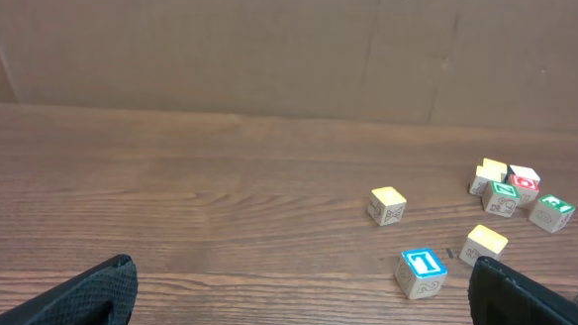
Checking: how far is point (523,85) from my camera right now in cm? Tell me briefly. 61.3 centimeters from the camera.
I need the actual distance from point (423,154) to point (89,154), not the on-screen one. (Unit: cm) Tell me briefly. Best guess: 51.2 centimeters.
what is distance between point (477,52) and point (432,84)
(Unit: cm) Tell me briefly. Somewhere around 9.7 centimeters.
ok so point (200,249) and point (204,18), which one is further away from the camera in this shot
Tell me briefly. Point (204,18) is more distant.
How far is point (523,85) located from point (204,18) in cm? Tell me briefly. Straight line: 61.7 centimeters.
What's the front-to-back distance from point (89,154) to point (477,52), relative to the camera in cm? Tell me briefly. Point (477,52) is farther by 11.3 centimeters.
